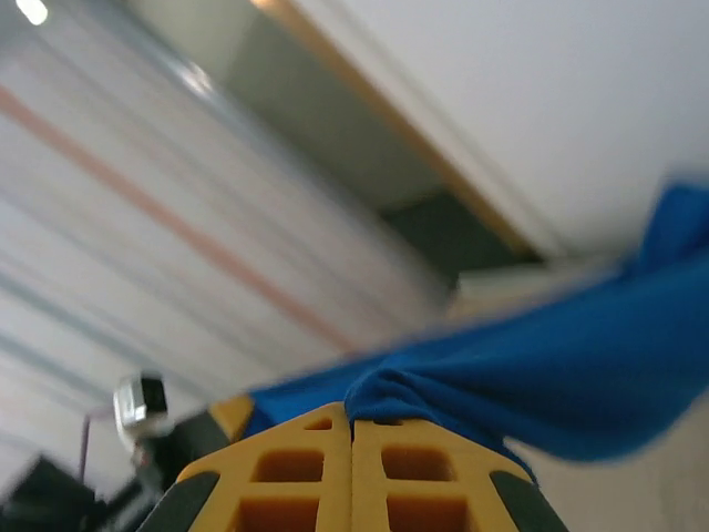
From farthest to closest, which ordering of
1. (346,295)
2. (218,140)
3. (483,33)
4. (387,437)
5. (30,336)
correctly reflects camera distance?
(346,295), (218,140), (30,336), (483,33), (387,437)

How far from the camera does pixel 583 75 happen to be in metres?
0.548

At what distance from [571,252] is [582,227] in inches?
3.31

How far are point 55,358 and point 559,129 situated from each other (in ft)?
2.766

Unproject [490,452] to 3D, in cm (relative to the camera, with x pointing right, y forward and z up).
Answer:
(2.2, 6.9, -3.0)

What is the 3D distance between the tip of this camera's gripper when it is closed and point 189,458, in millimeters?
350

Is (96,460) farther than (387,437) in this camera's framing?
Yes

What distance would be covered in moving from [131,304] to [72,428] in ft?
0.685

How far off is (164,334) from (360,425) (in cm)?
76.5

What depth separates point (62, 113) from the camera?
2.362ft

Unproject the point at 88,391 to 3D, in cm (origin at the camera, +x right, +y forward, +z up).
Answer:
(-42.4, 69.5, -20.6)

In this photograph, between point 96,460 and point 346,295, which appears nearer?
point 96,460

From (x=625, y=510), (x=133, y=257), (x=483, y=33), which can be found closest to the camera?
(x=625, y=510)

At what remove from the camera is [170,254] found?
0.782m

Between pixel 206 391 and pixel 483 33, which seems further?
pixel 206 391

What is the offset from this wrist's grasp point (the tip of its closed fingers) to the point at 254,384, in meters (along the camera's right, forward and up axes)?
(-0.186, 0.734, -0.195)

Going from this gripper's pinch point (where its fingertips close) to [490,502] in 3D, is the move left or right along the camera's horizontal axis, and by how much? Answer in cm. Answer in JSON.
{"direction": "right", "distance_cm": 1.7}

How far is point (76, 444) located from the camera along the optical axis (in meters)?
0.680

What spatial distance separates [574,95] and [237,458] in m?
0.649

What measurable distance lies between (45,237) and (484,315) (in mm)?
795

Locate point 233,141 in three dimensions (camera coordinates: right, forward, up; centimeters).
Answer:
(-23.3, 85.6, 24.0)

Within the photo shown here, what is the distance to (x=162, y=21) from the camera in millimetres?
821

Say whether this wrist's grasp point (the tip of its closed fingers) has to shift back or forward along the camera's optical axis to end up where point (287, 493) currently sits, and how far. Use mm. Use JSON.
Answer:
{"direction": "back", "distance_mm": 35}

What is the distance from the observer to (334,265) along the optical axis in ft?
3.081

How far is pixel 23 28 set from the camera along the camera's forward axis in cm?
70.4

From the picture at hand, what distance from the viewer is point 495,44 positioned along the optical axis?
57.1 centimetres

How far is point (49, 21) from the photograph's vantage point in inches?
28.37
